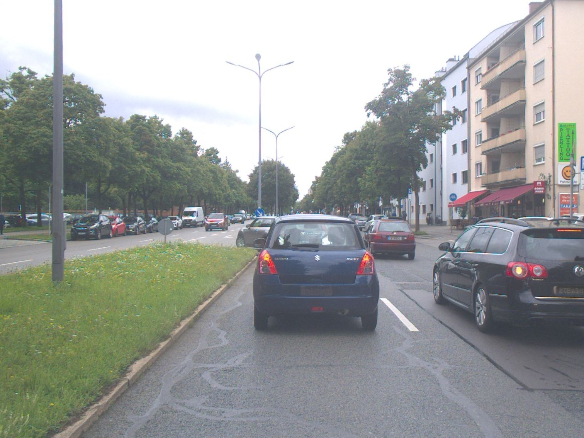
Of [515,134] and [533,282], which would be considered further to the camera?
[515,134]

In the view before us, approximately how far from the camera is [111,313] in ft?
25.7

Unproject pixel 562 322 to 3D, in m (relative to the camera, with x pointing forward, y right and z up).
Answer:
(6.78, 2.98, -1.09)

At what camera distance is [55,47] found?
33.5ft

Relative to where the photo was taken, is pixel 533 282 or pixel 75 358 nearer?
pixel 75 358

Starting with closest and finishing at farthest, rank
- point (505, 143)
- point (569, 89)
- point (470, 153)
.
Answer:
point (569, 89)
point (505, 143)
point (470, 153)

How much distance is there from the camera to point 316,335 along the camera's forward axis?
306 inches

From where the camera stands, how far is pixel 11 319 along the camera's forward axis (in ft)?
25.3

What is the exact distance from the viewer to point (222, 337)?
7750 mm

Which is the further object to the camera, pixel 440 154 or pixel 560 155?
pixel 440 154

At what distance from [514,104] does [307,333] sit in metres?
42.7

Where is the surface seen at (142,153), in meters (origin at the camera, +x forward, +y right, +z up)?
(61.01, -14.45, 6.04)

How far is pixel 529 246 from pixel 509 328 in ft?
3.33

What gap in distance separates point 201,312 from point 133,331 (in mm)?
2299

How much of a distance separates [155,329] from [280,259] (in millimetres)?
1804

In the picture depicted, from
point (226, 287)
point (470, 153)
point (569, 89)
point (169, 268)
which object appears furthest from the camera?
point (470, 153)

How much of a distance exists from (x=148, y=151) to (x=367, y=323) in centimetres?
5582

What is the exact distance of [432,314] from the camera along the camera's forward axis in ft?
31.6

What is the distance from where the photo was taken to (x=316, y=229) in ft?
26.1

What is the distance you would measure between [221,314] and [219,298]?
1.79 metres

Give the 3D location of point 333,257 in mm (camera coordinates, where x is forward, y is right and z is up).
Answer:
(7857, 530, -460)

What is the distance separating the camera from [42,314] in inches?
312

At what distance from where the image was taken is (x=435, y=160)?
72302 millimetres
